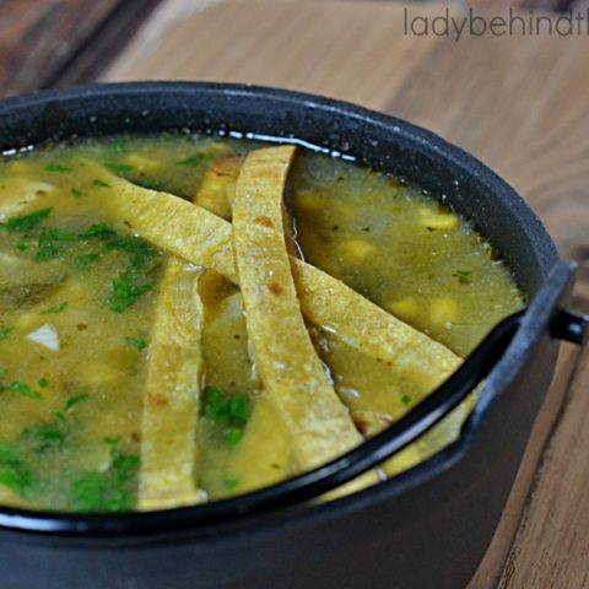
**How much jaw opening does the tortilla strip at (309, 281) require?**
12 mm.

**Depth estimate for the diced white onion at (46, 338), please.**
404 mm.

